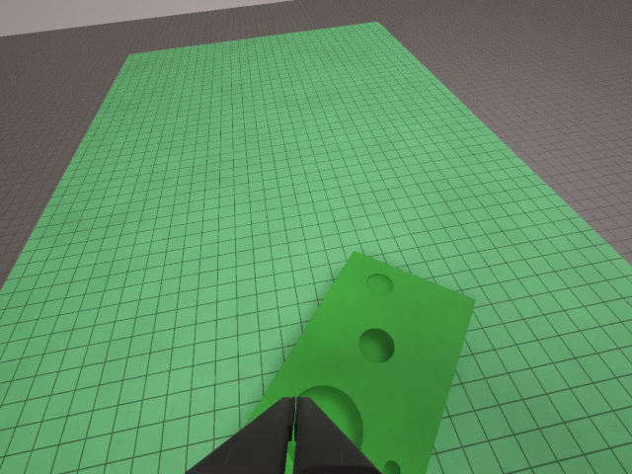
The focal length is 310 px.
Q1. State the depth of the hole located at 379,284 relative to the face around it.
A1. 0.3cm.

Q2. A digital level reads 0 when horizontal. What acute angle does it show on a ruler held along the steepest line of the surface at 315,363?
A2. 0 degrees.

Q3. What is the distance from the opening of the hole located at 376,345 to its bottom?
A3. 0.9cm.

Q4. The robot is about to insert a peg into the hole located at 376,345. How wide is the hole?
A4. 2.7cm.

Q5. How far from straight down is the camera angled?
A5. 40 degrees.

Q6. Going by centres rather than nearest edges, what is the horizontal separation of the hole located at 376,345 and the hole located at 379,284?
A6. 5.3cm.

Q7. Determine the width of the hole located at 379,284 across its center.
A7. 2.3cm.

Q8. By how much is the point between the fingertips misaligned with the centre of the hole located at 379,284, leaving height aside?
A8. 12.1cm.

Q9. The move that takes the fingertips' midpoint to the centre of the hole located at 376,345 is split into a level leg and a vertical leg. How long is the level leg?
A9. 7.4cm.

